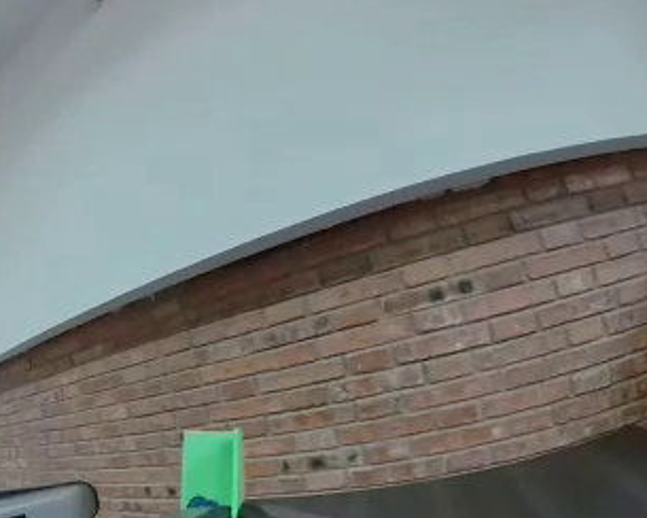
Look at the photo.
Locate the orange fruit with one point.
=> There isn't an orange fruit in this view.
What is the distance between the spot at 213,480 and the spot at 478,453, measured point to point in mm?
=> I'd say 816 mm.
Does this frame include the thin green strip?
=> Yes
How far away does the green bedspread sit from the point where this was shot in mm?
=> I can't spot any green bedspread.
